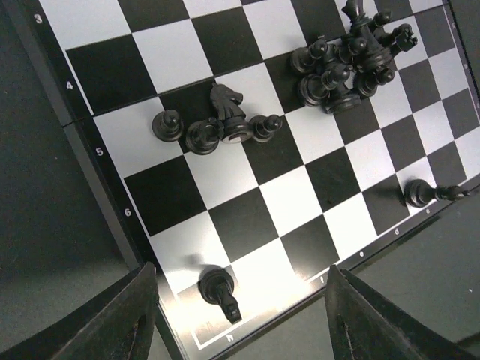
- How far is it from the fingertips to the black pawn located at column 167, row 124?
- It measures 7.5 centimetres.
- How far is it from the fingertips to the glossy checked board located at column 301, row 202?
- It measures 8.6 centimetres.
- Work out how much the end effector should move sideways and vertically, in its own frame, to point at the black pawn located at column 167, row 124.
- Move 3.4 centimetres left and 3.8 centimetres up.
